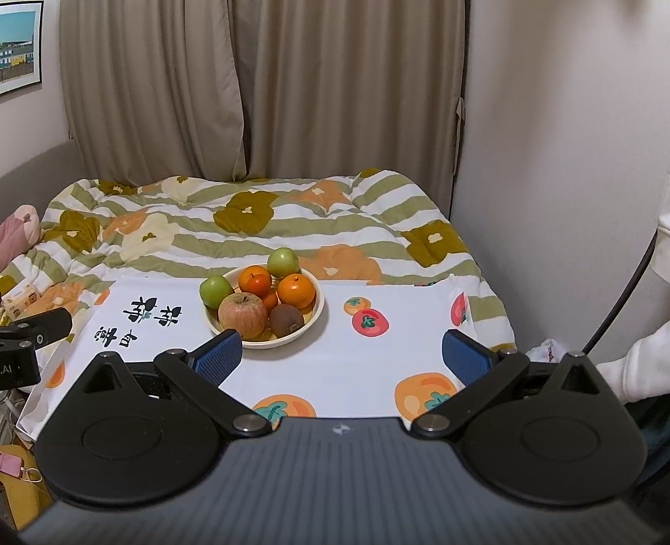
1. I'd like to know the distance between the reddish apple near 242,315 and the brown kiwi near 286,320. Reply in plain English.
Estimated: 2.5 in.
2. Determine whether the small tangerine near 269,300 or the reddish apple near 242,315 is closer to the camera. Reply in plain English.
The reddish apple is the nearer one.
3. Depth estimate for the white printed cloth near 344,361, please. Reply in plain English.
Approximately 17.0 in.
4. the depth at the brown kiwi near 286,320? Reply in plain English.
I'd estimate 17.4 in.
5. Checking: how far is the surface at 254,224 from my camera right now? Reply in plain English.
Its depth is about 42.6 in.
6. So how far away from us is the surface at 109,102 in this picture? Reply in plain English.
46.5 in, roughly.
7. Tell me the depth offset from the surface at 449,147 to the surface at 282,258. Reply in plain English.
Close to -34.4 in.
